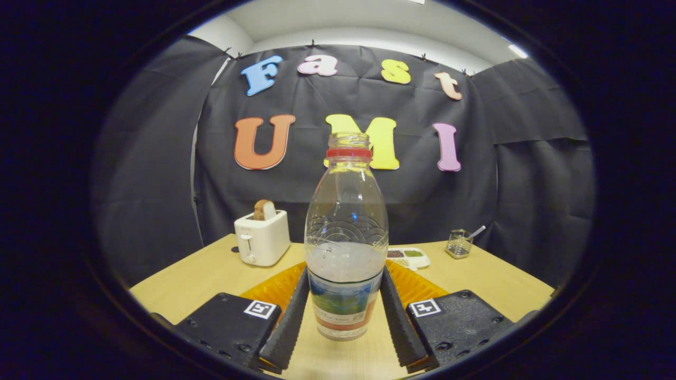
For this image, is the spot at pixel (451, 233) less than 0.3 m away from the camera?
No.
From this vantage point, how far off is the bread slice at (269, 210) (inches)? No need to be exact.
21
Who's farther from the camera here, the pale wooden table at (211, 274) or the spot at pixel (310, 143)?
spot at pixel (310, 143)
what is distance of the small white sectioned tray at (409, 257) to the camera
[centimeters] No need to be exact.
54
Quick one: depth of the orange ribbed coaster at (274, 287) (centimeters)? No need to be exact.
9
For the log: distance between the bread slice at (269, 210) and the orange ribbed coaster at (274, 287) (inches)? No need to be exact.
20
